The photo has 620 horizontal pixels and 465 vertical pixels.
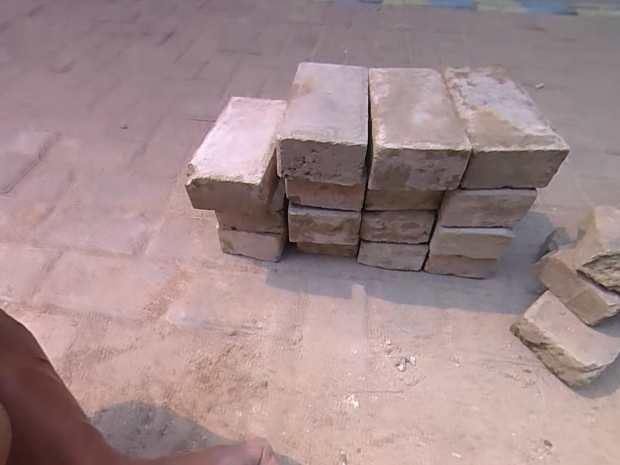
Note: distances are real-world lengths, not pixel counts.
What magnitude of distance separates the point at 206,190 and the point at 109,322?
0.878 ft

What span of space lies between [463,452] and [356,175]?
35.8cm

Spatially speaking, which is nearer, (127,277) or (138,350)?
(138,350)

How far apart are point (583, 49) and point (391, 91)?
1.229 meters

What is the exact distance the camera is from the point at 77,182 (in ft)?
2.247

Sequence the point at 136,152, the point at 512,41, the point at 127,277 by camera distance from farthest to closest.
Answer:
the point at 512,41 → the point at 136,152 → the point at 127,277

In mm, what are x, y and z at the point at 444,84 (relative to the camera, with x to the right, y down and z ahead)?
(182, -199, 456)

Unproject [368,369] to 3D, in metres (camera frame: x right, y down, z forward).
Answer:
(0.082, 0.189, 0.468)

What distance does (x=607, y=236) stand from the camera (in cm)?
39.7

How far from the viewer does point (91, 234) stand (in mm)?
605

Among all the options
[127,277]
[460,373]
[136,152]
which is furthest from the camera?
[136,152]

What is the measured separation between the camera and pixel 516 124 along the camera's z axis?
39.5 centimetres

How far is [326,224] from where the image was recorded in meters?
0.485

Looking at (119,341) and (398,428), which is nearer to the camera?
(398,428)

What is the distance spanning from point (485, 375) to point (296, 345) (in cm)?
26.3

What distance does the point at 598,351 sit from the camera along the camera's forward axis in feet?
1.385

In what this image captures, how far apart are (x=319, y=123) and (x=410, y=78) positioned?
167mm

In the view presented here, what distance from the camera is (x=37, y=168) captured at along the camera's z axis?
70.4 centimetres

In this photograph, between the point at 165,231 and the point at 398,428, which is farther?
the point at 165,231

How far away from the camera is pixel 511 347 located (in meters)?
0.484

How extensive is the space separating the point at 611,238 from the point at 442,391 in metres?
0.274

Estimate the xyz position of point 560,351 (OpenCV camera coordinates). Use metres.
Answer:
(0.320, 0.152, 0.433)

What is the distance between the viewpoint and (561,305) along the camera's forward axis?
0.459 metres
